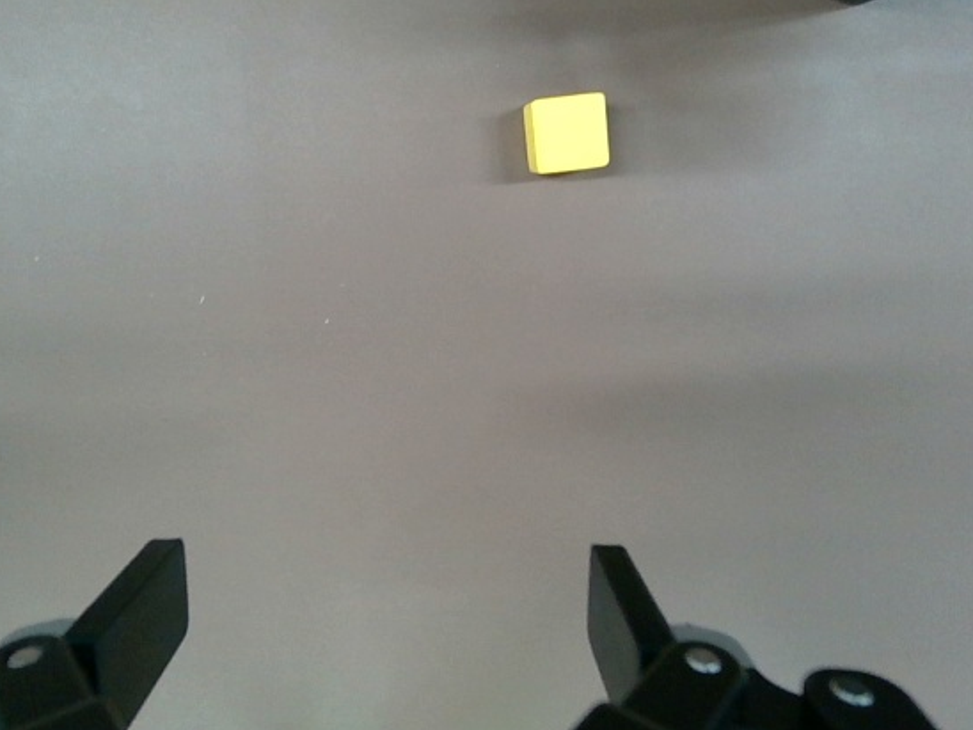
the yellow block camera distance: 0.464 m
the yellow block_width: 0.054 m
